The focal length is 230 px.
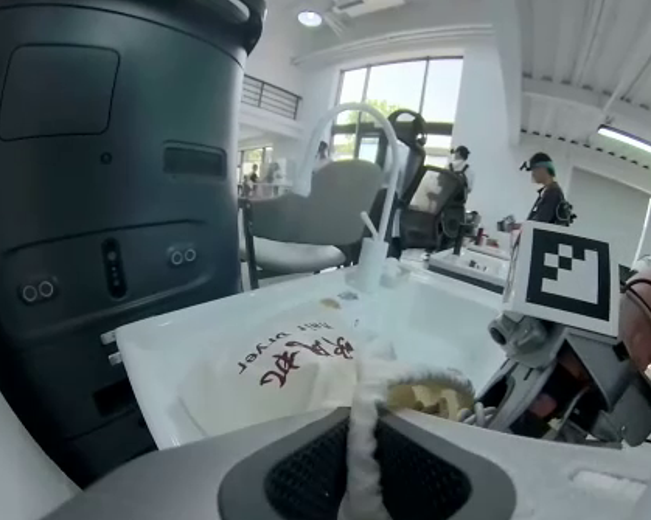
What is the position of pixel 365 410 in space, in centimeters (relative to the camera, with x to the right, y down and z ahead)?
(1.7, 6.8, 9.2)

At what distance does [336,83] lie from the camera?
227.88 inches

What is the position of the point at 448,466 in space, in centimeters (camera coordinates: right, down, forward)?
(3.6, 6.2, 4.9)

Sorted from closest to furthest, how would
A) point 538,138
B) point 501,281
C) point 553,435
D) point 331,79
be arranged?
point 553,435, point 501,281, point 538,138, point 331,79

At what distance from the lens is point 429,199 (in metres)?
1.580

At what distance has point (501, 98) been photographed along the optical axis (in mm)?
3191

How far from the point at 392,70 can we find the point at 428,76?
39.17 inches

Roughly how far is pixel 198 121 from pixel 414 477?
1.641 ft

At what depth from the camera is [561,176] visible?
281.7 cm

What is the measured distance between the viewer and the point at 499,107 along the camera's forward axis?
3.260 m

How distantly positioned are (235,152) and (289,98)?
7294 millimetres

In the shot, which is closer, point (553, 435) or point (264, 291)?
point (553, 435)

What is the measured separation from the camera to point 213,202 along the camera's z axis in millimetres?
429

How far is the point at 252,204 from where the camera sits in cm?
71.4

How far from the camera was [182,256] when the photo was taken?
0.392 metres

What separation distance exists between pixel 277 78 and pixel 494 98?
531.7 centimetres

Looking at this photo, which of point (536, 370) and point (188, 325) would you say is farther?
point (188, 325)

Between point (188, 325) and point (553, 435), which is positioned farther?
point (188, 325)

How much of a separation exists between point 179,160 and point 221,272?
0.227 meters

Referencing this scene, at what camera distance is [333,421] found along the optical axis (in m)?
0.086

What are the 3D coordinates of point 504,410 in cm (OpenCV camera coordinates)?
(10.0, 8.5, 9.4)

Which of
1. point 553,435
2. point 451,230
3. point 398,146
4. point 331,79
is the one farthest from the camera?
point 331,79

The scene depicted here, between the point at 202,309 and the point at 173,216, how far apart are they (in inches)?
6.79
